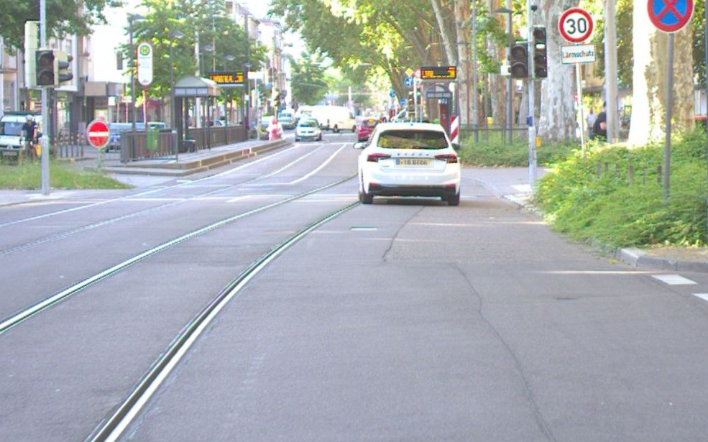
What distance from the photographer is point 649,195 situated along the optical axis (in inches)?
1154

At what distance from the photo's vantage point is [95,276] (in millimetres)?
23377

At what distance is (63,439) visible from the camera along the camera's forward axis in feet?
38.1

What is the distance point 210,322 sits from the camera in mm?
18135

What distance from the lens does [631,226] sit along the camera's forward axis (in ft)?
91.0

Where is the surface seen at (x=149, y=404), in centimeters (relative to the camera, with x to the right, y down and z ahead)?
(-107, 96, 1305)

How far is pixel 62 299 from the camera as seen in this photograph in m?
20.6

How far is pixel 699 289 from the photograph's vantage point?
20679 millimetres

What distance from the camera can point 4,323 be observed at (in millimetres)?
18334

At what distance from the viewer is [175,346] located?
16.2m
